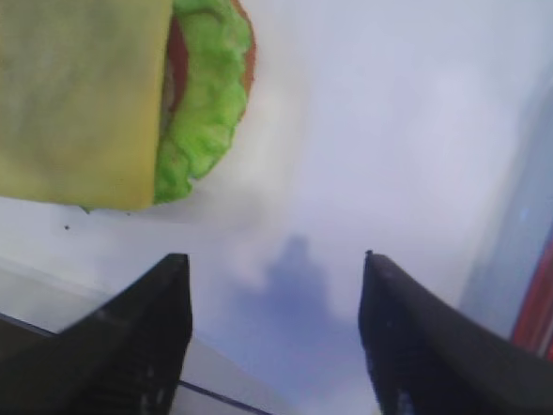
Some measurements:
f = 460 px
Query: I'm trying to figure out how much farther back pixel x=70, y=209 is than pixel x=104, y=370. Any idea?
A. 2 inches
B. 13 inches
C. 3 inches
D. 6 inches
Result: D
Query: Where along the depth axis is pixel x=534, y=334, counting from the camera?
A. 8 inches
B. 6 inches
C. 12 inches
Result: B
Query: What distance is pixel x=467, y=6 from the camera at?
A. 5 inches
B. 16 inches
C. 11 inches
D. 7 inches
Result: D
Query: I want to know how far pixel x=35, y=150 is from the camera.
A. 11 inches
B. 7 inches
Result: B
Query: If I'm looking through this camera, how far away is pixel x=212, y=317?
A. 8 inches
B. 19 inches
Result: A
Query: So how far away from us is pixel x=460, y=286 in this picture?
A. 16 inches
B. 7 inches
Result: B
